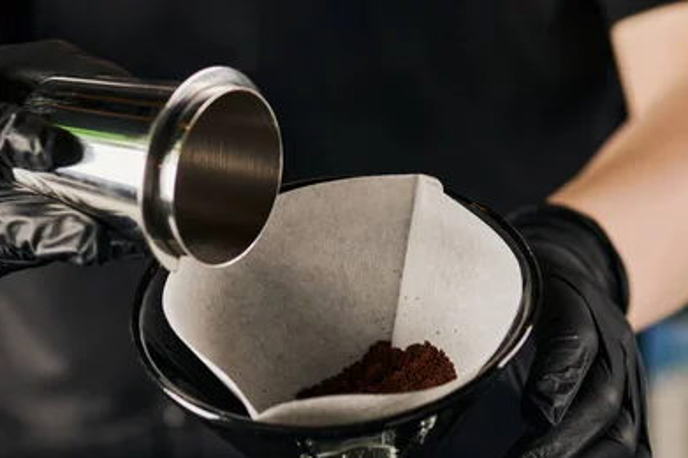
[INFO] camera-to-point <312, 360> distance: 58.0 centimetres
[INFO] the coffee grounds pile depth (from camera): 56.3 centimetres
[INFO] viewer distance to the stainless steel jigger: 53.4 centimetres
